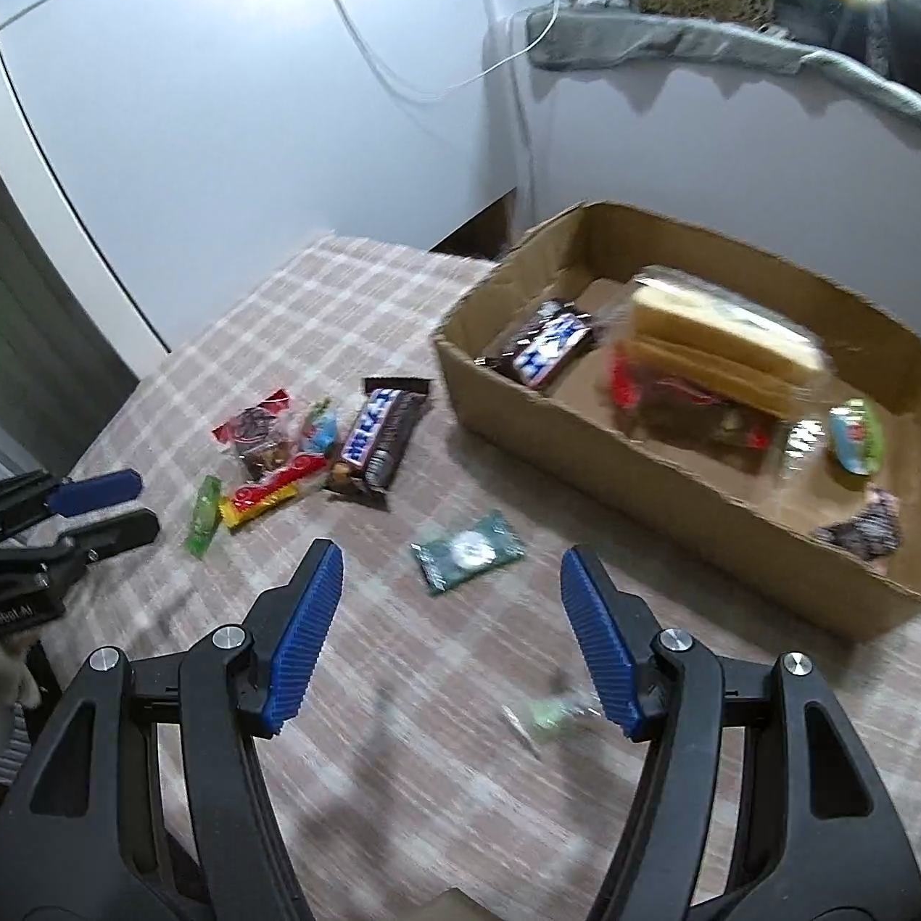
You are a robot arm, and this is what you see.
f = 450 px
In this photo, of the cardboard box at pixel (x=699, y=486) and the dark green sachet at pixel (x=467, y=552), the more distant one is the dark green sachet.
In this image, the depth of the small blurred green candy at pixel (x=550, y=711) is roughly 14.9 cm.
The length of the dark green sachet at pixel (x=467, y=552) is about 4.5 cm.
